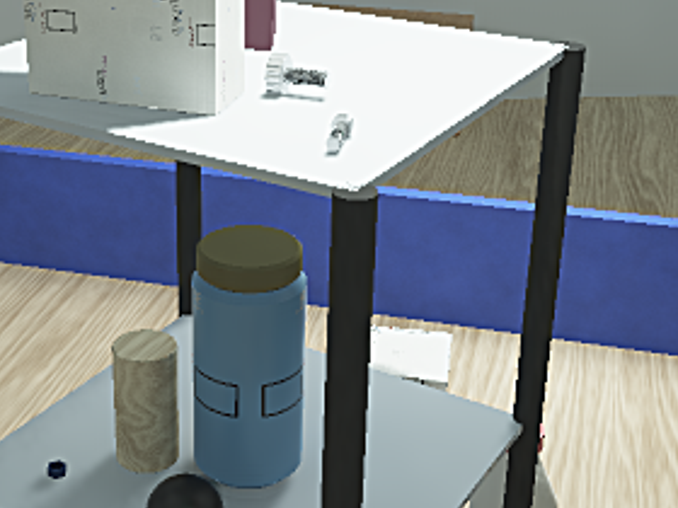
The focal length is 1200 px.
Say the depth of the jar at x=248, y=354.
Maybe 617mm.
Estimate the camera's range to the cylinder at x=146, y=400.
Its depth is about 647mm.
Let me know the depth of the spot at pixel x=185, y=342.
Approximately 800mm.
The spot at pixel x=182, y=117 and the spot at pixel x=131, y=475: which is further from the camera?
That would be the spot at pixel x=131, y=475.
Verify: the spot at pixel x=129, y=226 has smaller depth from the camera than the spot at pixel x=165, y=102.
No
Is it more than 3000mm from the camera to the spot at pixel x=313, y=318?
No
